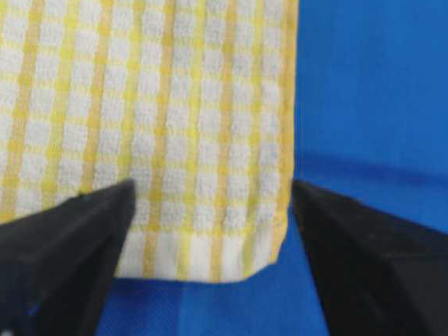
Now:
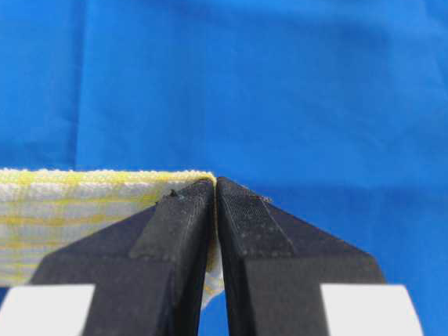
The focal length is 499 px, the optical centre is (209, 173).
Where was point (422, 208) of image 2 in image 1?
out of view
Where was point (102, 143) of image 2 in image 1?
out of view
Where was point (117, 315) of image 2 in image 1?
on the gripper
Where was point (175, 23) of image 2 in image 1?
out of view
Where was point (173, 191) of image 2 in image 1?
moved
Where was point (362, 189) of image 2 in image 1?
out of view
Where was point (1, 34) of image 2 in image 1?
out of view
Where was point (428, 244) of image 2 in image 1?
out of view
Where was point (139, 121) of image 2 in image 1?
out of view
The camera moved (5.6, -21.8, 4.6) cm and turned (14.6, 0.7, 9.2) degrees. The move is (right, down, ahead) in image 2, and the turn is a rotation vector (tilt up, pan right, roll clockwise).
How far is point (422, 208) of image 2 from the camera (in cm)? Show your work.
Same point in image 1: out of view, so can't triangulate
Depth ~ 31.7 cm
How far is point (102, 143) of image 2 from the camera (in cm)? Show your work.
Same point in image 1: out of view, so can't triangulate
Depth ~ 29.3 cm
